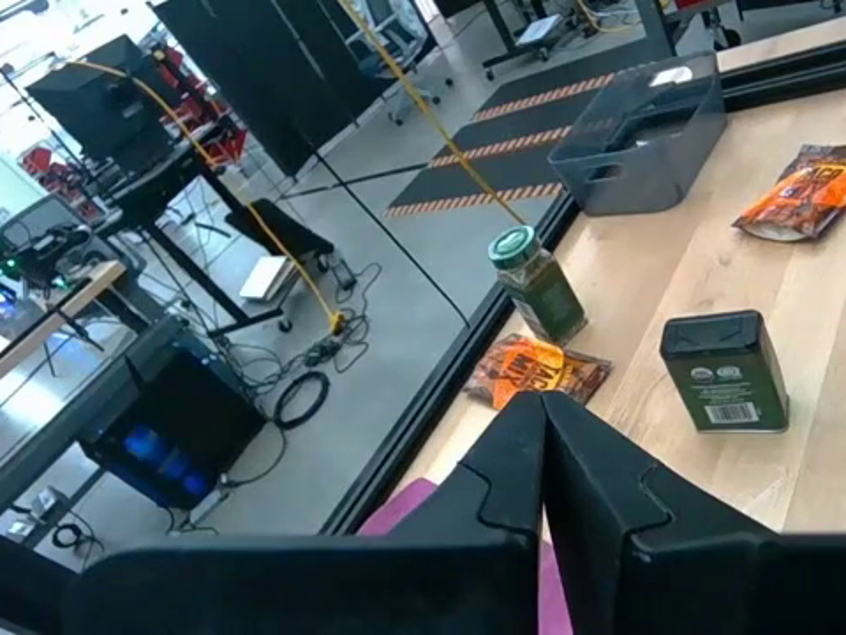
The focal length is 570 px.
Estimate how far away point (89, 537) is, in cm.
256.0
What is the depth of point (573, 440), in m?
0.081
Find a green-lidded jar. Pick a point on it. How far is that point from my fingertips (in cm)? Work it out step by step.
Where the fingertips would meet: pixel (532, 422), depth ≈ 11.0 cm
Green-lidded jar: pixel (531, 274), depth ≈ 48.5 cm
Forward = object depth - fingertip depth = 48.5 - 11.0 = 37.5 cm
Right of the fingertips ≈ 3.4 cm
Down from the fingertips ≈ -6.0 cm
Straight-line distance = √(forward² + right² + down²) = √(37.5² + 3.4² + (-6.0)²) = 38.1 cm
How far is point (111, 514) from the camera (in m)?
2.595
